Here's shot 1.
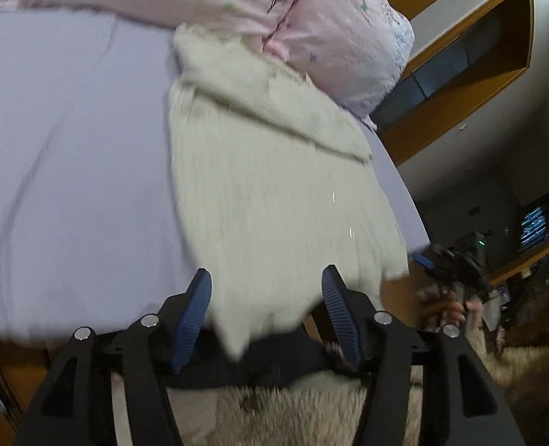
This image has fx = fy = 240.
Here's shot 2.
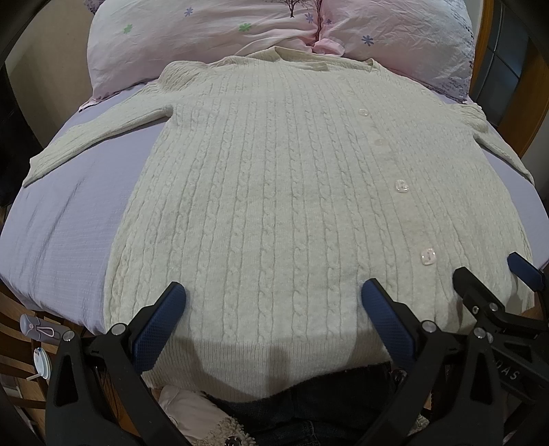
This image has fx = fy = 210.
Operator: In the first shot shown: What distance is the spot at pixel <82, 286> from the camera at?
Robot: Approximately 11.4 cm.
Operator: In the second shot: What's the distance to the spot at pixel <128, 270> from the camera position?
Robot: Close to 10.6 cm.
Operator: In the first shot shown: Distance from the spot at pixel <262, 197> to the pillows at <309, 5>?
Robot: approx 45.4 cm
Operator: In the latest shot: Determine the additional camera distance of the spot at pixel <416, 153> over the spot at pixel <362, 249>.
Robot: About 4.7 cm.
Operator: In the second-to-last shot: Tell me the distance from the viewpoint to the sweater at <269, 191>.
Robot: It's roughly 25.3 cm from the lens.
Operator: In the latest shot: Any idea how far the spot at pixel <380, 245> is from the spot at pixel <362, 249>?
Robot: Approximately 1.2 cm.
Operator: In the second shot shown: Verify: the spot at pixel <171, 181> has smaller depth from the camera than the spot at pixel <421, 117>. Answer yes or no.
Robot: yes
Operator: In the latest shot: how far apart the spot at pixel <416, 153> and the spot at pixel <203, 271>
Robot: My estimate is 19.8 cm.
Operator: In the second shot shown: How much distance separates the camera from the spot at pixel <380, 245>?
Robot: Around 11.0 cm.
